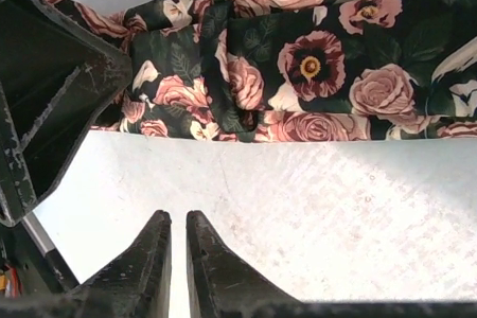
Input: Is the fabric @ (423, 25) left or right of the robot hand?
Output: right
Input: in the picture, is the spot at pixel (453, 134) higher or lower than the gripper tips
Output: Higher
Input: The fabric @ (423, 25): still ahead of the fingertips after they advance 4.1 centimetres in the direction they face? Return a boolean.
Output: False
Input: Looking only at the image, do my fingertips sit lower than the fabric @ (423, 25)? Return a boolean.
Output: True
